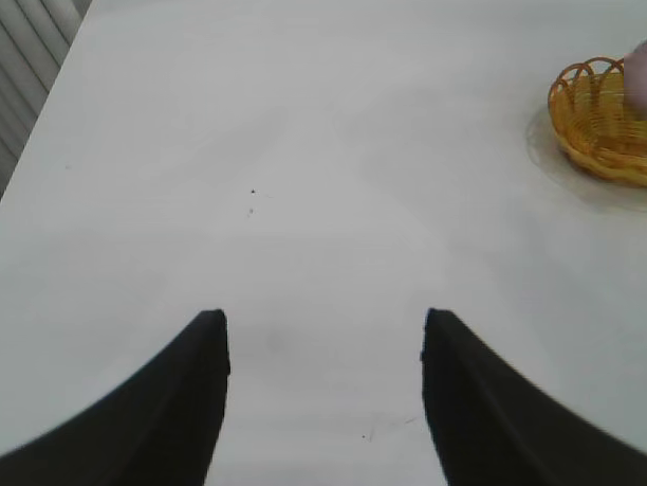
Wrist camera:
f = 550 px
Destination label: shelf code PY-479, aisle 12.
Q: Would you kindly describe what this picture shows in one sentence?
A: A black gripper is seen above a mostly bare, pale surface with some small dark marks, and a yellowish-brown woven basket is at the right edge.
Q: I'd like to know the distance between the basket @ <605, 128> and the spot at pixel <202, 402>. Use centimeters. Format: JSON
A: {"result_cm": 42.8}
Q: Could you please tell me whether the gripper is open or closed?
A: The gripper is open.
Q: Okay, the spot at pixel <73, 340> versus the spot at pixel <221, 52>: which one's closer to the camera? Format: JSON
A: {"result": "spot at pixel <73, 340>"}
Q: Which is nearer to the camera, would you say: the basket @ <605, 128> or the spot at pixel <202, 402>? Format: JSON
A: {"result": "spot at pixel <202, 402>"}
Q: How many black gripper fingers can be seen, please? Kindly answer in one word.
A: Two
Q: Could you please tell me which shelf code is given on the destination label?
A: The shelf code on the label is PY-479.
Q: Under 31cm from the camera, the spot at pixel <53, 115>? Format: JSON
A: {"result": false}
